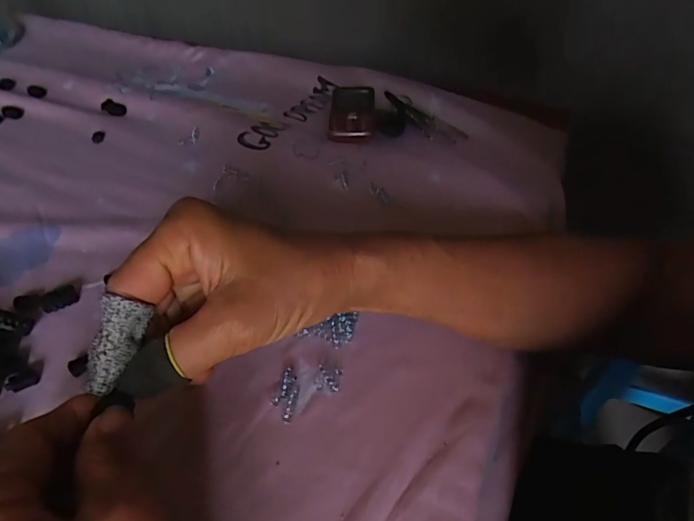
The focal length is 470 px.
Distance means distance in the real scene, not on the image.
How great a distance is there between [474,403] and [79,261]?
11.65 inches

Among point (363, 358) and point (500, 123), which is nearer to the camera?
point (363, 358)

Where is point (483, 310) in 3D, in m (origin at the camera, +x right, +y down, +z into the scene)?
(0.077, 0.028, 0.266)

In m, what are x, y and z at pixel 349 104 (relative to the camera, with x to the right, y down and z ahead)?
(0.003, -0.180, 0.542)

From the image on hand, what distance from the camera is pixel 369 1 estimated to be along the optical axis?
0.624 metres

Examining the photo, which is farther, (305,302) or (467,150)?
(467,150)

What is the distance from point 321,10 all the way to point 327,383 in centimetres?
62.8

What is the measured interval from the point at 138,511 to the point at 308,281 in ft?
0.352

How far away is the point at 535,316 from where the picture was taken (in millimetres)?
274

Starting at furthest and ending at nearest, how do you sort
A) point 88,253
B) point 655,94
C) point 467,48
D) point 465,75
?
point 465,75 → point 467,48 → point 655,94 → point 88,253

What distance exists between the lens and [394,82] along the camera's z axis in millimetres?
566

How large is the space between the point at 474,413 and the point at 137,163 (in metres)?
0.375

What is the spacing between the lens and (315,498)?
230 mm

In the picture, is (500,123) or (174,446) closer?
(174,446)

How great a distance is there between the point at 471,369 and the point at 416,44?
63.9 centimetres

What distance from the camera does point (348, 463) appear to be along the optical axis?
0.794 feet

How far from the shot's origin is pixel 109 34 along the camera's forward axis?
2.239ft

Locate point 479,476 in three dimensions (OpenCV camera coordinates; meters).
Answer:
(0.066, 0.109, 0.236)

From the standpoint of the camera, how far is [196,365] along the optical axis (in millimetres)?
205

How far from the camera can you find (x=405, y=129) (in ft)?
1.715

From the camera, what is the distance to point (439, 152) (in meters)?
0.498

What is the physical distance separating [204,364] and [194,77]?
1.760 feet

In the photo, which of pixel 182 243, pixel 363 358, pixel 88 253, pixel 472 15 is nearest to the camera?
pixel 182 243
